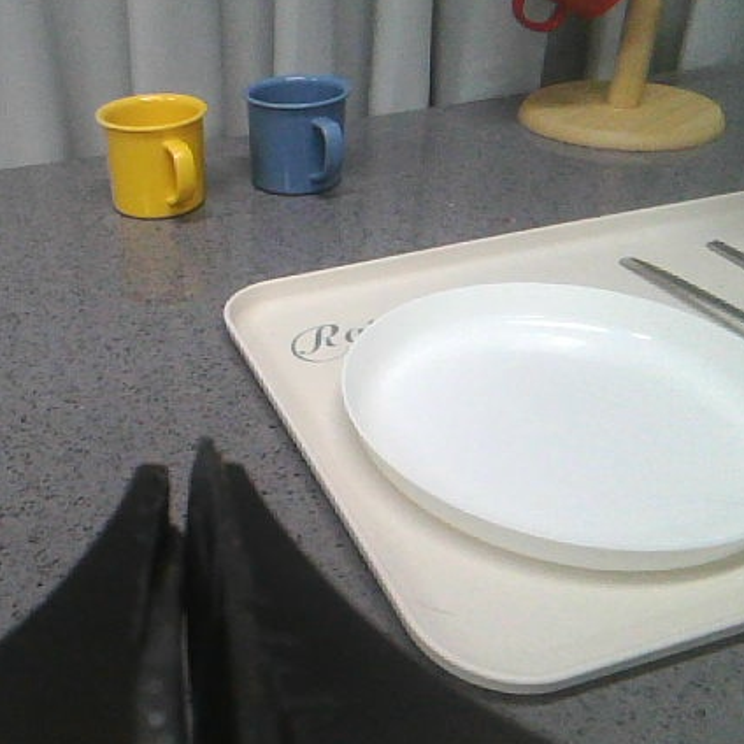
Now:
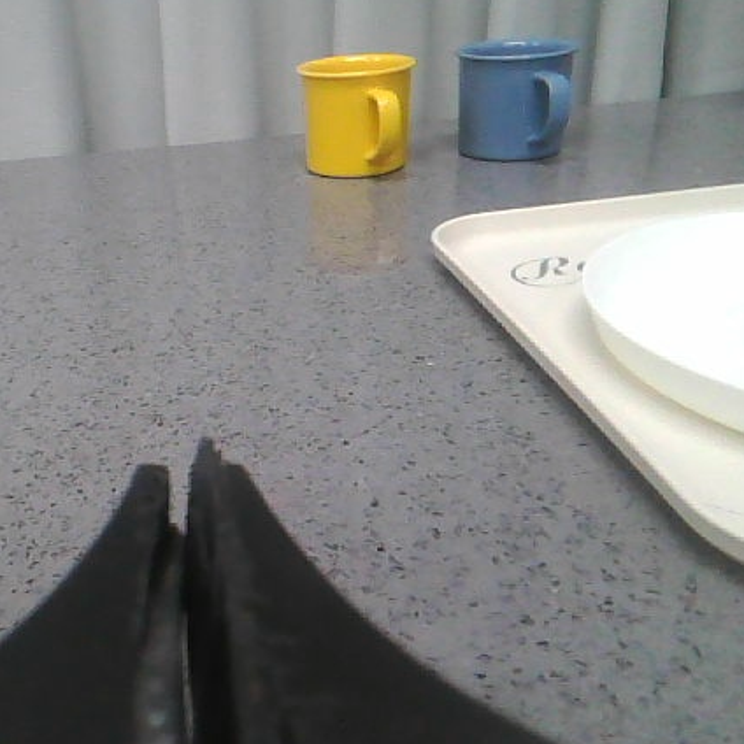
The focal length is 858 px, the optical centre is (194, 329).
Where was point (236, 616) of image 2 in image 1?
on the gripper
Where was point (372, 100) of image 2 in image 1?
[168, 152]
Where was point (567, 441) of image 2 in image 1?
[327, 546]
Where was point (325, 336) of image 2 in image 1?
[131, 434]
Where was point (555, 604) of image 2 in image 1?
hidden
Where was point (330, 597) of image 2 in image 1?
on the gripper
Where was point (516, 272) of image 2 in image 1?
[295, 345]
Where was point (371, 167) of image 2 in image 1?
[173, 209]
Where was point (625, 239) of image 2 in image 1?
[379, 323]
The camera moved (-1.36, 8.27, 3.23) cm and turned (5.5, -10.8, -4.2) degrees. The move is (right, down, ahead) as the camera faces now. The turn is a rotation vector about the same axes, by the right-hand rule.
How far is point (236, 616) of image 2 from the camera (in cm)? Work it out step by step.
Same point in image 1: it moves with the camera, so can't triangulate
Depth by eye ≈ 8.0 cm
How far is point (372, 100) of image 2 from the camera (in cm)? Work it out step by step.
Same point in image 1: (168, 152)
Lens distortion: small
Without the rotation = (168, 152) rotated by (-5.5, 10.8, 4.2) degrees = (340, 239)
Shift in y = 239 - 100 = 139 px
Pixels from centre = 239 - 329 = -90 px
Depth = (focal length × move down - pixels from centre × move ahead) / shift = (858 × 8.27 - (-90) × 3.23) / 139 = (7095.66 - (-290.7)) / 139 = 7386.36 / 139 = 53.1 cm
